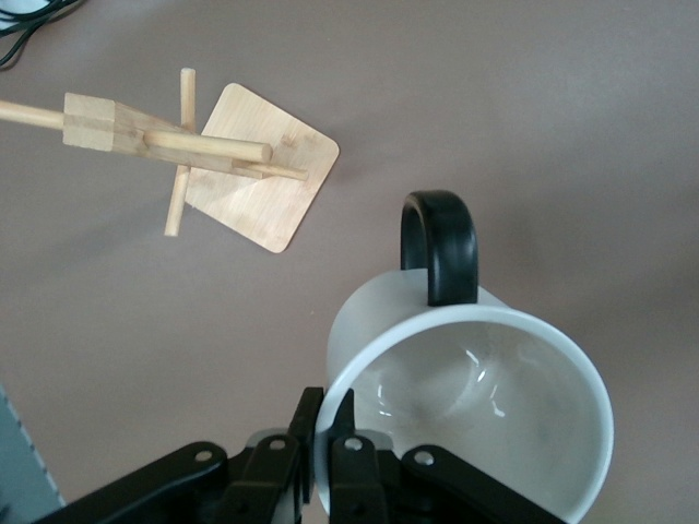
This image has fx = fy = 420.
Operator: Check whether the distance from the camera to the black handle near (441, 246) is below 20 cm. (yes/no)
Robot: Yes.
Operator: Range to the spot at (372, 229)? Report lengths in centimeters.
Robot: Roughly 55.2 cm.
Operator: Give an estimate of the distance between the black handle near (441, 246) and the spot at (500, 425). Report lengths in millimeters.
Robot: Roughly 99 mm.
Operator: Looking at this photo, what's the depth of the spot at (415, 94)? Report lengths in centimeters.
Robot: Roughly 52.5 cm.
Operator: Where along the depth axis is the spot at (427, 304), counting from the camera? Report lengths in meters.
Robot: Roughly 0.135 m.
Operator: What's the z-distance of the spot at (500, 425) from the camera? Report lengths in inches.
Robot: Roughly 7.2 in.
